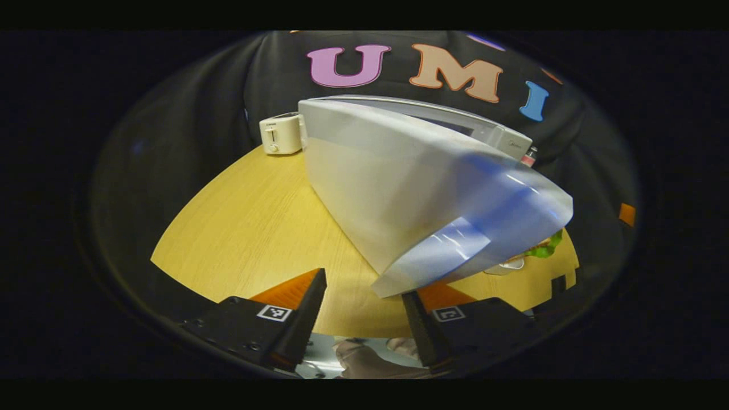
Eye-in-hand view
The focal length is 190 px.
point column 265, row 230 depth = 0.303 m
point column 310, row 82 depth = 0.521 m
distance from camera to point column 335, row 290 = 0.232 m
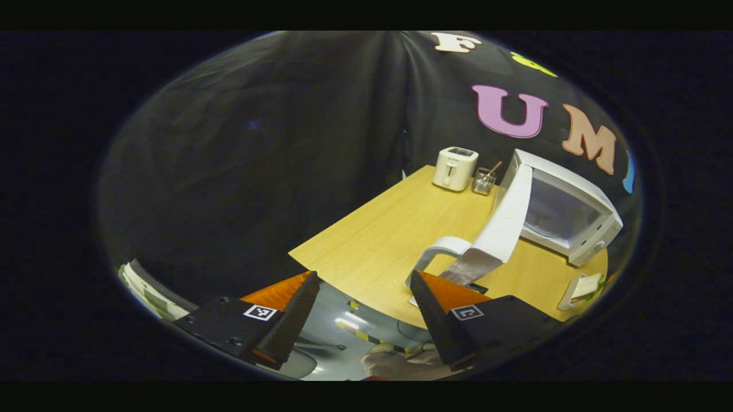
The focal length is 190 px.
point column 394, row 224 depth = 0.448 m
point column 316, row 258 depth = 0.348 m
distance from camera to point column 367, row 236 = 0.410 m
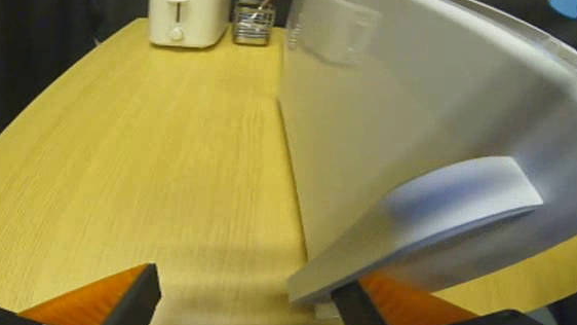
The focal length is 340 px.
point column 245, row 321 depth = 0.211 m
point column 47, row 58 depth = 0.560 m
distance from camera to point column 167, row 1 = 0.451 m
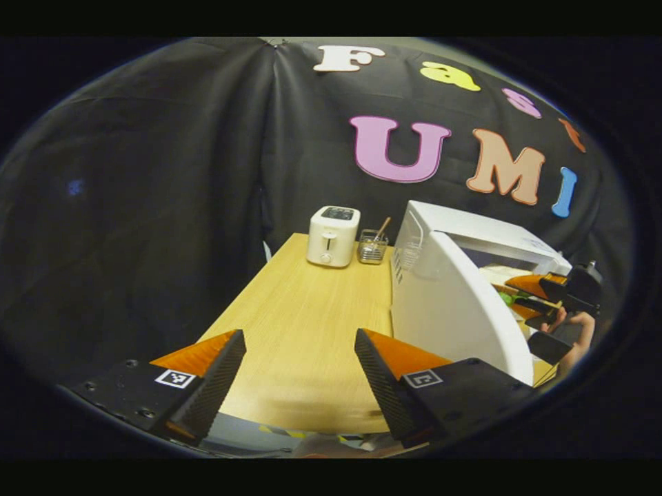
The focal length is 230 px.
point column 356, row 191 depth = 0.727 m
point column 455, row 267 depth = 0.240 m
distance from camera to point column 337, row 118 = 0.612 m
